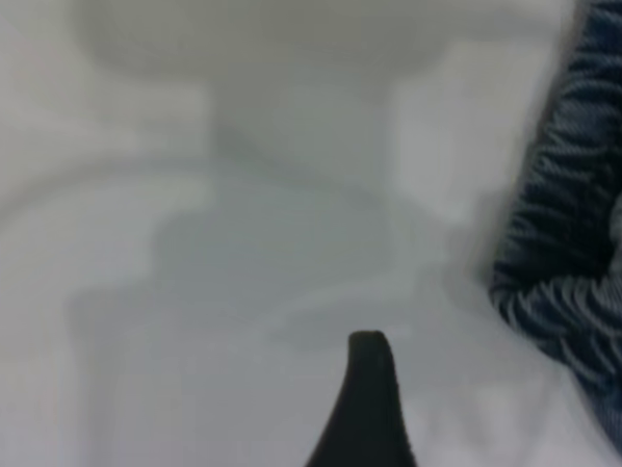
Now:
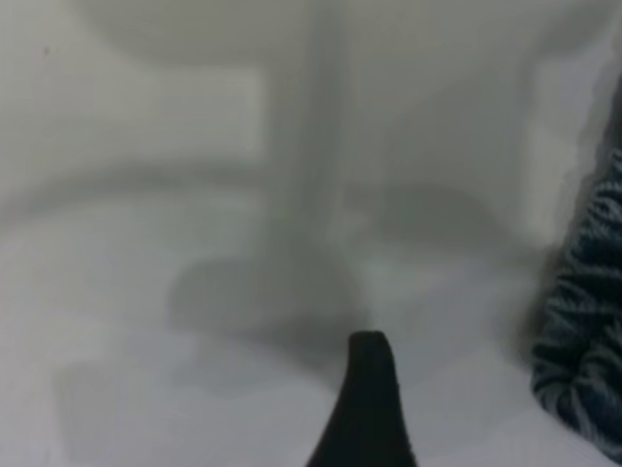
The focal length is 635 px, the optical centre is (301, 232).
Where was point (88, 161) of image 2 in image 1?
[204, 140]
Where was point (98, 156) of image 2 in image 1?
[210, 137]
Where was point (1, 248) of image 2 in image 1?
[140, 195]
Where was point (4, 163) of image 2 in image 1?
[149, 138]
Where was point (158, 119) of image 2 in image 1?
[252, 114]
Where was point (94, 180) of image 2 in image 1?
[206, 153]
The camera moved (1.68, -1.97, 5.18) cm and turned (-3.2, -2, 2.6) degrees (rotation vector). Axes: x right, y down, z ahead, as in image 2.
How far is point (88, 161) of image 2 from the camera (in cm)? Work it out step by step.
In image 1: (204, 140)
Lens distortion: small
Corrected for the turn = (204, 140) rotated by (3.2, 2, -2.6) degrees = (221, 108)
Disparity in x = 221 − 88 = 133 px
Pixels from centre = 221 − 301 = -80 px
Depth = (focal length × move right − pixels from centre × move ahead) / disparity = (635 × 1.68 − (-80) × 5.18) / 133 = (1066.8 − (-414.4)) / 133 = 1481.2 / 133 = 11.1 cm
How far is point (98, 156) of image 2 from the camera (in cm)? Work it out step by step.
In image 1: (210, 137)
Lens distortion: small
Corrected for the turn = (210, 137) rotated by (3.2, 2, -2.6) degrees = (227, 105)
Disparity in x = 227 − 98 = 129 px
Pixels from centre = 227 − 301 = -74 px
Depth = (focal length × move right − pixels from centre × move ahead) / disparity = (635 × 1.68 − (-74) × 5.18) / 129 = (1066.8 − (-383.32)) / 129 = 1450.12 / 129 = 11.2 cm
